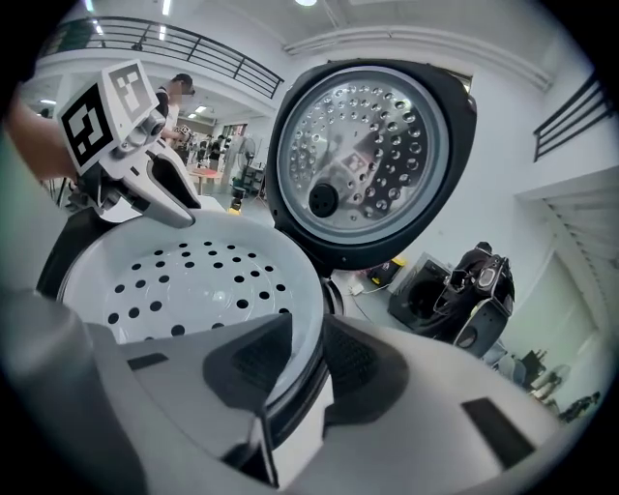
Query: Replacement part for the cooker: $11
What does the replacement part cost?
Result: The replacement part costs $11.
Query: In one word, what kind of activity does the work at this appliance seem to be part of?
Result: Cooking
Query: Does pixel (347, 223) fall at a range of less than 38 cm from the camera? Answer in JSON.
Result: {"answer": true}
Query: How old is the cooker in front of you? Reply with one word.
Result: Unknown
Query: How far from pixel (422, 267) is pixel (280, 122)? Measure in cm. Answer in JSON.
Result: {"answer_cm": 184.7}
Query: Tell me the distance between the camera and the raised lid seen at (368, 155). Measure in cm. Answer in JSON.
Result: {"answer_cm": 14.2}
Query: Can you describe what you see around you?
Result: I'm at an open rice cooker with a pale, perforated tray sitting in it, and my gripper's fingers are in front of it. Another gripper with black-and-white square markers is at the left side of the tray. Behind is a large white-walled room with a railed balcony, some people and various equipment.
